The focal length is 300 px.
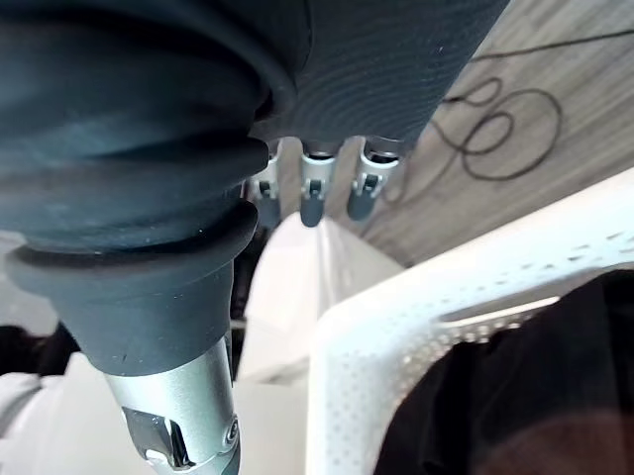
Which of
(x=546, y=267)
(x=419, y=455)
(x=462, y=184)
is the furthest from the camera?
(x=462, y=184)

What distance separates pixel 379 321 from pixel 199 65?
197 millimetres

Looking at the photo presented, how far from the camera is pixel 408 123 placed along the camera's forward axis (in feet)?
0.28

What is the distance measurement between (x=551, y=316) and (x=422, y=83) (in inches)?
6.14

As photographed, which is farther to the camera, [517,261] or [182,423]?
[517,261]

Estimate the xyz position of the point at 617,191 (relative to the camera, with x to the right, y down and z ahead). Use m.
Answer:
(0.109, -0.021, 0.103)

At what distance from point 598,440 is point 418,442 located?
0.333ft

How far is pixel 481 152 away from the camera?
2.680ft

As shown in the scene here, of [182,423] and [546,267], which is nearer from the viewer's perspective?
[182,423]

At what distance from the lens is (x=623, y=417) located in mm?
121

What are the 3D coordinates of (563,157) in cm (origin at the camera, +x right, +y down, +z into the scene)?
(54.5, -19.9, 63.4)

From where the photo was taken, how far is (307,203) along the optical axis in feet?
0.51

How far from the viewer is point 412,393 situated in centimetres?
22.6

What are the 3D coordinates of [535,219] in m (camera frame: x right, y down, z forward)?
(0.096, -0.013, 0.126)

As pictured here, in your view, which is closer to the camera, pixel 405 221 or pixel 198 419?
pixel 198 419

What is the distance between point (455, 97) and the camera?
38.31 inches

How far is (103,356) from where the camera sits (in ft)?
0.22

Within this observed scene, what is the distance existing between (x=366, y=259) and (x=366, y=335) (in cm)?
44.6

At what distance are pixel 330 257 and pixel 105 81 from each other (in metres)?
0.59

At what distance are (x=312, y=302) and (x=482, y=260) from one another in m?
0.47

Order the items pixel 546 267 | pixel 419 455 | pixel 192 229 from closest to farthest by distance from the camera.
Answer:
pixel 192 229 → pixel 546 267 → pixel 419 455

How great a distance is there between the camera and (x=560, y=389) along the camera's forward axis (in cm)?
14.4

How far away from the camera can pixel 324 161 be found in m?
0.12
